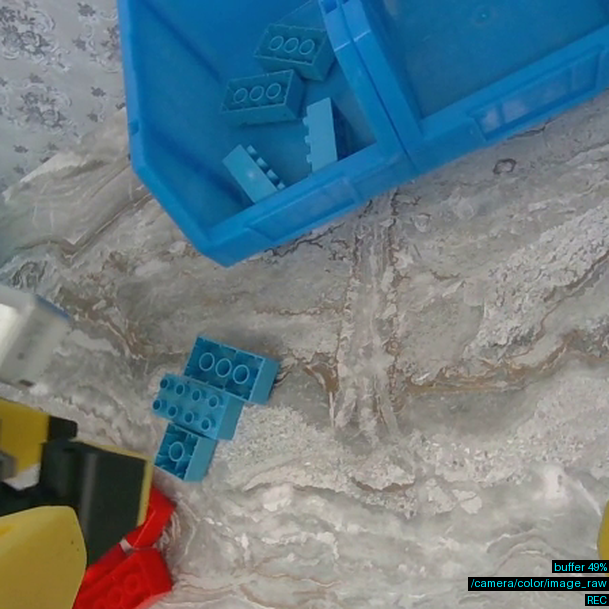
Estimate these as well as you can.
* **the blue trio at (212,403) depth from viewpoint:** 0.365 m.
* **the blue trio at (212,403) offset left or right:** 0.085 m left.
